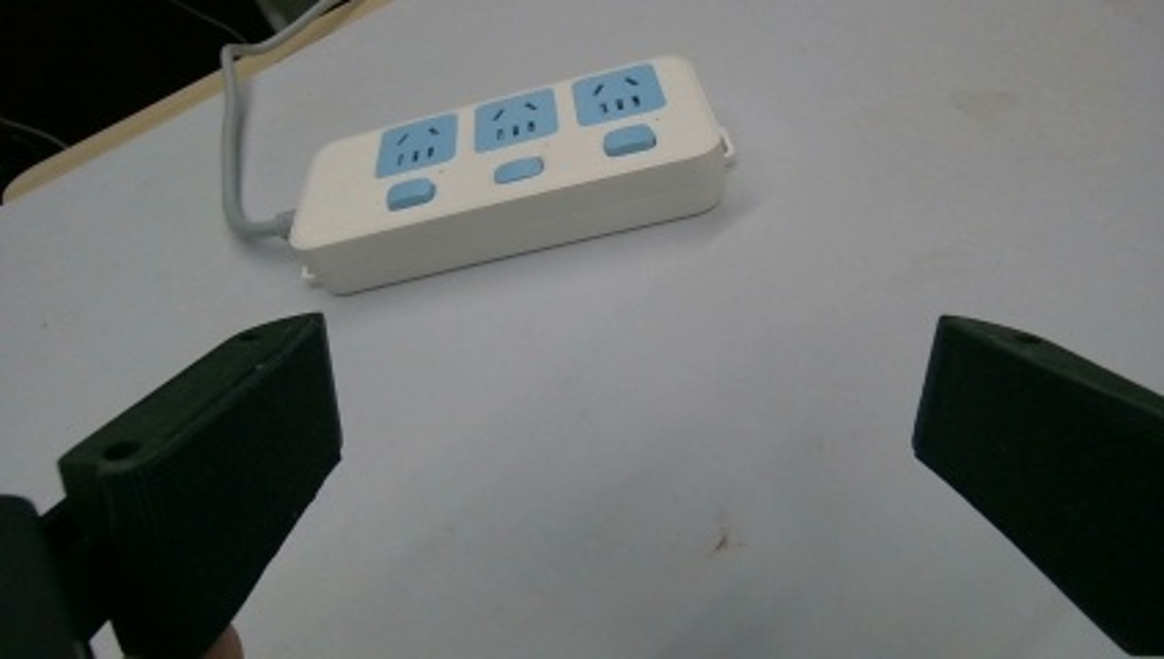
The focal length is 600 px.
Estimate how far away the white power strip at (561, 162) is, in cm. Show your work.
True size ≈ 16.5 cm
Edges: (293, 224), (719, 126)
Apparent size = √((719 - 293)² + (224 - 126)²) = 437 px
Depth = focal length × true size / apparent size = 600 × 16.5 / 437 = 22.7 cm
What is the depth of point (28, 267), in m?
0.31
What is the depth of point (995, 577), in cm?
13.7
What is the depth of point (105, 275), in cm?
28.8
